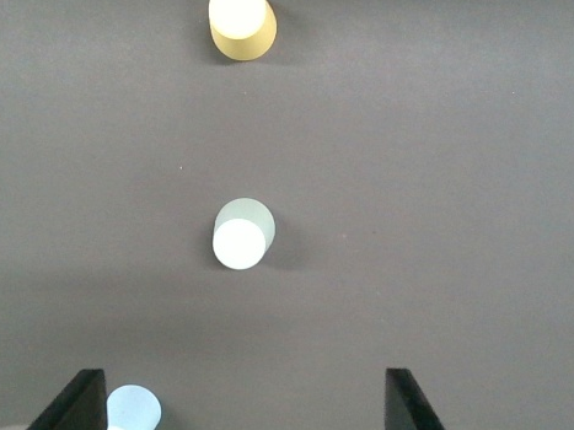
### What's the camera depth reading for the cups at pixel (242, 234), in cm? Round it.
50 cm

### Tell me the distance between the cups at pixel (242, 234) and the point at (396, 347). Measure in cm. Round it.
27 cm

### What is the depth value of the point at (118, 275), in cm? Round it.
60 cm

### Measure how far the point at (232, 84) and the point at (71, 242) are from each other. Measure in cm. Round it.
28 cm

